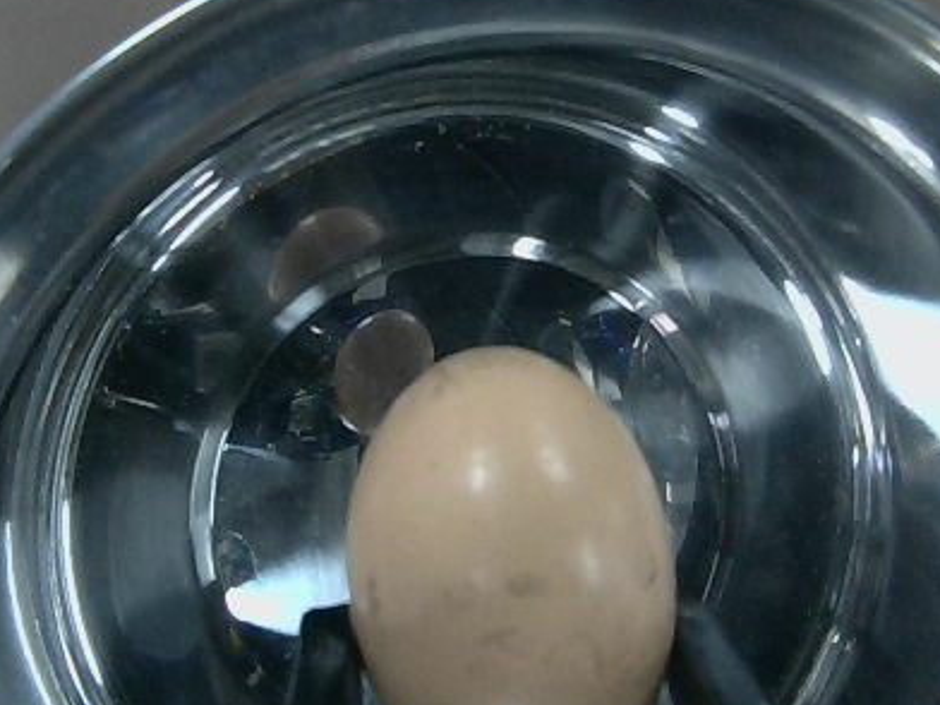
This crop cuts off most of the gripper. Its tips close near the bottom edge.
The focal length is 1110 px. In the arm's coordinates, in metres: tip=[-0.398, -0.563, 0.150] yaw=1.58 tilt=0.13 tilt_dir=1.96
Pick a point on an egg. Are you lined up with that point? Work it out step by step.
Egg: at (507, 535)
Going straight down, the gripper lands at: (507, 673)
Error right in the image ≈ -0.003 m
Error up in the image ≈ 0.025 m
Image right, in the arm's axes = (cos(yaw), sin(yaw)) = (cos(1.58), sin(1.58)) = (-0.009, 1.000)
Image up, in the arm's axes = (-sin(yaw), cos(yaw)) = (-1.000, -0.009)
Move = error right × image right + error up × image up = -0.003 × (-0.009, 1.000) + 0.025 × (-1.000, -0.009) = (-0.025, -0.003) m
Target = tip + move = (-0.398, -0.563) + (-0.025, -0.003) = (-0.423, -0.566) m
Length of the move = √((-0.025)² + (-0.003)²) = 0.025 m
Lined up (within 0.02 m)? 0.025 ≥ 0.02, so no
